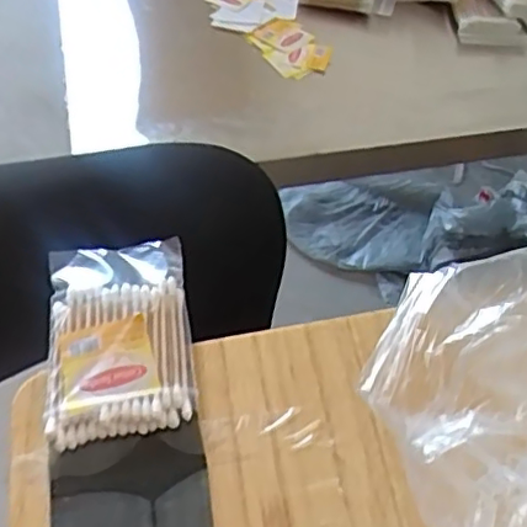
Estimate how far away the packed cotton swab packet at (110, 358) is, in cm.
33.0
